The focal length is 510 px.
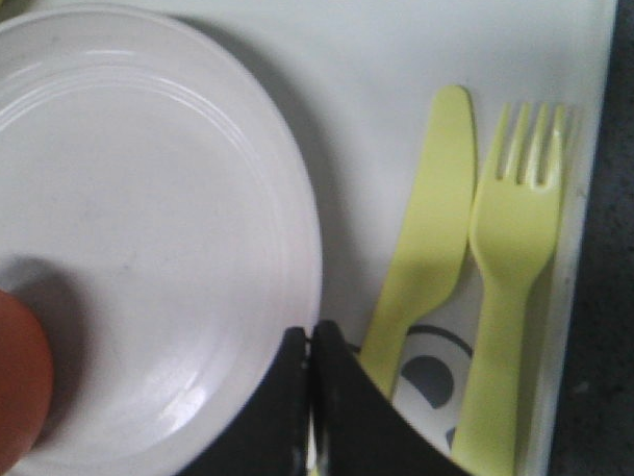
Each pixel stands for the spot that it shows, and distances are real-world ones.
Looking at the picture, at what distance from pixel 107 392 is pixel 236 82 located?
0.126 metres

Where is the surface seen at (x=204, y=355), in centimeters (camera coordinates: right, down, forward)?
(-4.1, 4.2, 18.6)

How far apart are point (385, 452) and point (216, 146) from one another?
5.89 inches

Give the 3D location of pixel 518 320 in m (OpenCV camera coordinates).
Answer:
(0.060, 0.025, 0.156)

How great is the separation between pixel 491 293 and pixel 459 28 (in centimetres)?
9.1

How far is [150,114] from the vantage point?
203 millimetres

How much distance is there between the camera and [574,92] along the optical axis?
0.529ft

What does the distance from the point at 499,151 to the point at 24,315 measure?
0.559ft

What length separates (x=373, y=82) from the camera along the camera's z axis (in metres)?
0.183

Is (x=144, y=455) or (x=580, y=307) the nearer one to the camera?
(x=580, y=307)

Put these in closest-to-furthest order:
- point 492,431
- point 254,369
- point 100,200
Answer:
point 492,431 → point 254,369 → point 100,200

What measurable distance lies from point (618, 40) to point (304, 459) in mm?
171

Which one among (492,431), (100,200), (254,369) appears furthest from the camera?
(100,200)

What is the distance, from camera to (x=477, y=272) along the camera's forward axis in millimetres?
165

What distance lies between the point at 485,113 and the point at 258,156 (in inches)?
3.18

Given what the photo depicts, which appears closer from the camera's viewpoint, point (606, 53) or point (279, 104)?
point (606, 53)

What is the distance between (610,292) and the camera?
161mm

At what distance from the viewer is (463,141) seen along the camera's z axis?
0.553 ft

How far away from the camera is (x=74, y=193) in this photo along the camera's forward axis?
207mm

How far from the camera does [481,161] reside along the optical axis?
167 millimetres

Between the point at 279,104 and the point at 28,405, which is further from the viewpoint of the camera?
the point at 279,104

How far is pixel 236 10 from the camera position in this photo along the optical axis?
19.9cm

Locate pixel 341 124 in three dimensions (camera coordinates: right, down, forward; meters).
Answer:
(0.009, -0.041, 0.184)
